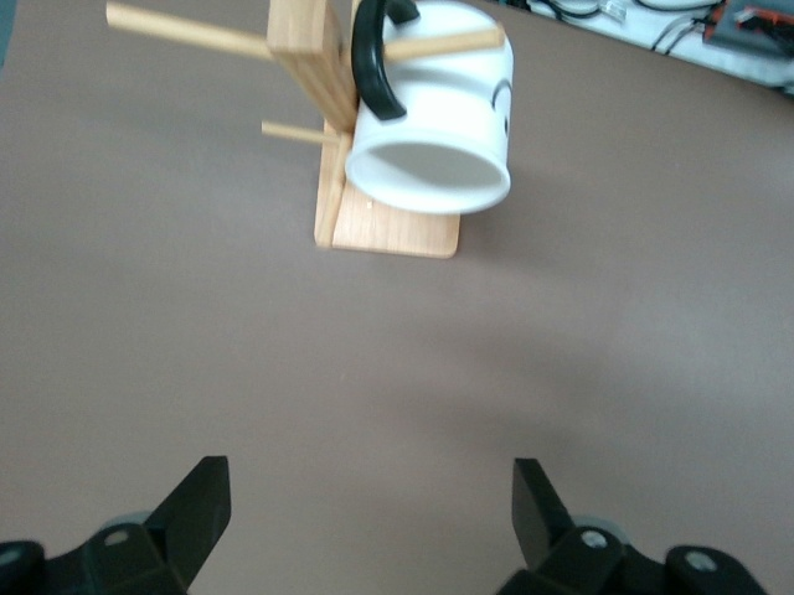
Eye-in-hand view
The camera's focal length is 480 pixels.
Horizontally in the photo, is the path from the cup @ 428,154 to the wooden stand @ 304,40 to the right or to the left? left
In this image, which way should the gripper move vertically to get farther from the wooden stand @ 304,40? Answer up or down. down
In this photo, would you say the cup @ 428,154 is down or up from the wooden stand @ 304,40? down
